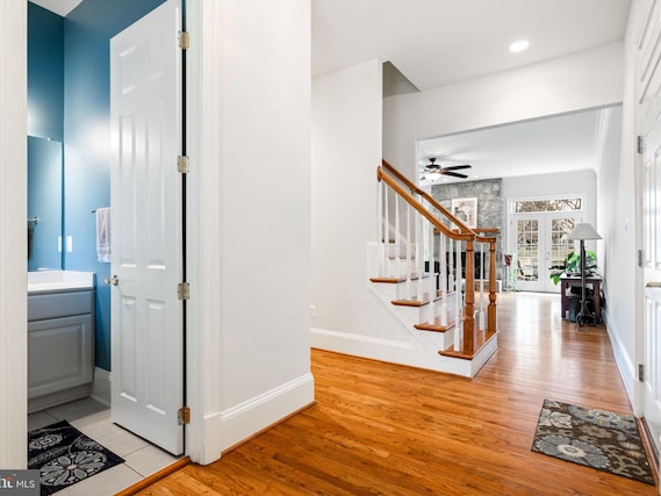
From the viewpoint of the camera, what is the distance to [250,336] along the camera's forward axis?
2.11 meters

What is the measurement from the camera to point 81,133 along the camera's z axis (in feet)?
9.10

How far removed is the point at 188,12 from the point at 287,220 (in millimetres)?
1234

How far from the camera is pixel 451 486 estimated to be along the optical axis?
167cm

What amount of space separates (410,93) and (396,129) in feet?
1.49

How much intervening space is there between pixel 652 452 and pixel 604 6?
3100 millimetres

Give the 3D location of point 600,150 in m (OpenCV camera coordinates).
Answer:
(4.71, -1.70, 6.39)

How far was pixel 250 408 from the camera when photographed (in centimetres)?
208

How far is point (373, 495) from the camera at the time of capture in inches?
62.9

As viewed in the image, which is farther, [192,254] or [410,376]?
[410,376]

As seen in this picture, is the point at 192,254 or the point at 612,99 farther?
the point at 612,99

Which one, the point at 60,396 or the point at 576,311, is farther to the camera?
the point at 576,311

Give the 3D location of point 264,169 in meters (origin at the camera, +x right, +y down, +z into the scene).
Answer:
(-0.40, -0.48, 2.22)

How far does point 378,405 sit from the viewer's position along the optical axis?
2.53 meters

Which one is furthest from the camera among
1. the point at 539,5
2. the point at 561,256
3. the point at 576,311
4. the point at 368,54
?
the point at 561,256

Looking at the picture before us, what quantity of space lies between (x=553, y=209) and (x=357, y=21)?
8.10m

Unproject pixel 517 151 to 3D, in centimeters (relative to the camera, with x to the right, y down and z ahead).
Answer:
(361, -186, 706)

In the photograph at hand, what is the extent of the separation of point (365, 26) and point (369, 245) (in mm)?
1958

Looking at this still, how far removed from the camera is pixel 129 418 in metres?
2.17

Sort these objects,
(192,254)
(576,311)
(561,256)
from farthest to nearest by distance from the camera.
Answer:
(561,256)
(576,311)
(192,254)

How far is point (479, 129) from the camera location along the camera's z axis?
411cm

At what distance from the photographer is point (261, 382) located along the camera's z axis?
2182mm

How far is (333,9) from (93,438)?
3.45 m
